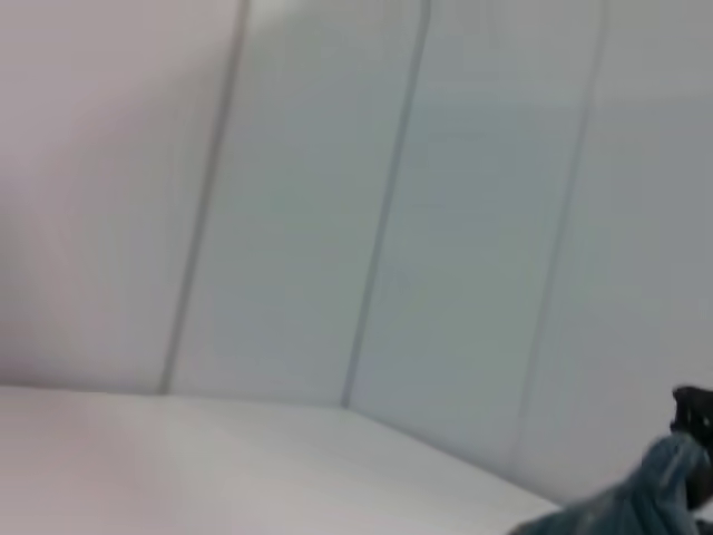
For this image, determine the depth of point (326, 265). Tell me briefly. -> I'd say 50 inches.
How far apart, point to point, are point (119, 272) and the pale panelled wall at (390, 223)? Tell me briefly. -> I'd say 21 inches.
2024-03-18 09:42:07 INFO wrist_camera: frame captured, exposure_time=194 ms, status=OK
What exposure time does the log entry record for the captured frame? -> The log entry records an exposure time of 194 ms.
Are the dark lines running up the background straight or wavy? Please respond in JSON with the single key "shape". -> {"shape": "straight"}
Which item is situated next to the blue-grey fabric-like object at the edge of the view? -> A small black object
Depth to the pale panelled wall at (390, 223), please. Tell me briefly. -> 52 inches from the camera.
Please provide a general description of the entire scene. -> The photograph shows a plain white surface in front of pale grey panels separated by darker, slanting lines. A blue-grey, fabric-like object and a small black object are partly visible in the lower right corner. The image is somewhat blurred, and most of the view is otherwise empty.
